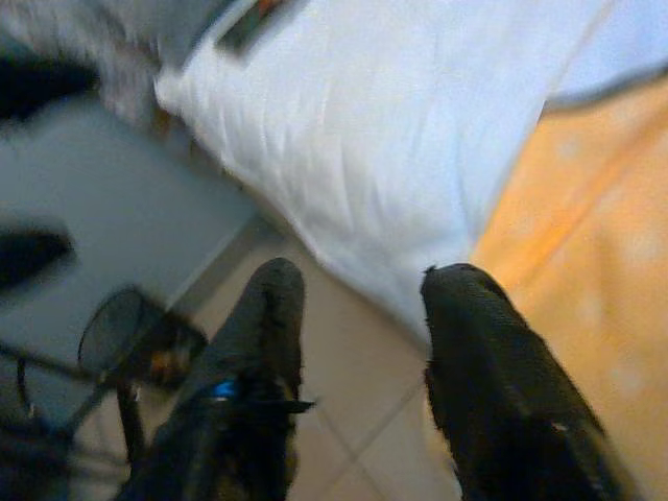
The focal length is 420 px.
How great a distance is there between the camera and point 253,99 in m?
0.547

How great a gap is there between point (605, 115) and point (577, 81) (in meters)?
0.031

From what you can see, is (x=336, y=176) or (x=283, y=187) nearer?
(x=336, y=176)

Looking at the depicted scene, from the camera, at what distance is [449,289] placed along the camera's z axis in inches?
3.41

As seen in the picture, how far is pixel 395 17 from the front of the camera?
41.6cm

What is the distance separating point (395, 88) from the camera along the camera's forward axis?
1.173 feet

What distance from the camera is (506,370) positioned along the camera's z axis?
64 millimetres

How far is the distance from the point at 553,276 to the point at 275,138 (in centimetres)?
38.1

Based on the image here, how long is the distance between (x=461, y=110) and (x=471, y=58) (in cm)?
5.1

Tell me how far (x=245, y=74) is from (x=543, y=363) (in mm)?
597

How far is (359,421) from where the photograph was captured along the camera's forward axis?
898 millimetres

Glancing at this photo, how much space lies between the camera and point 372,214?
34.7cm

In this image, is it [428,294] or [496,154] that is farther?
[496,154]

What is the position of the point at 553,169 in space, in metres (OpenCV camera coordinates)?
(0.110, -0.040, 0.213)

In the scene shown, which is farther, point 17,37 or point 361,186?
point 17,37

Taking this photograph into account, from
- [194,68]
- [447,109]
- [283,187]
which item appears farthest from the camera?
[194,68]

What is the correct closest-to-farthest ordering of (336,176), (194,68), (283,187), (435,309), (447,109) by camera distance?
(435,309) → (447,109) → (336,176) → (283,187) → (194,68)

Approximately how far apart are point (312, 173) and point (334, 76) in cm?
10.2

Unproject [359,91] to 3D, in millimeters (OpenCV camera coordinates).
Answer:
(24, -144, 389)

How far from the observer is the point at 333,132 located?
39.8cm

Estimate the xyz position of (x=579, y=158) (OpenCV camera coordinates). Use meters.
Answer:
(0.119, -0.044, 0.204)

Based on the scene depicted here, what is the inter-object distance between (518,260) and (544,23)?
0.634 ft

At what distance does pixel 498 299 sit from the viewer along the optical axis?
0.261 ft
